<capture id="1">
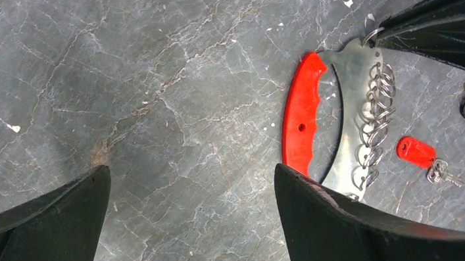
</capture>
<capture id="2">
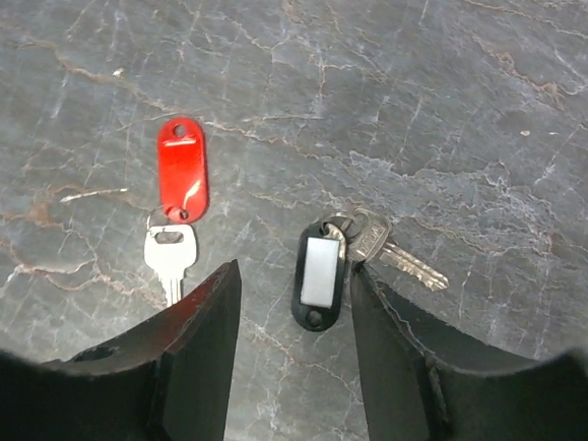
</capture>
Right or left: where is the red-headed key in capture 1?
Right
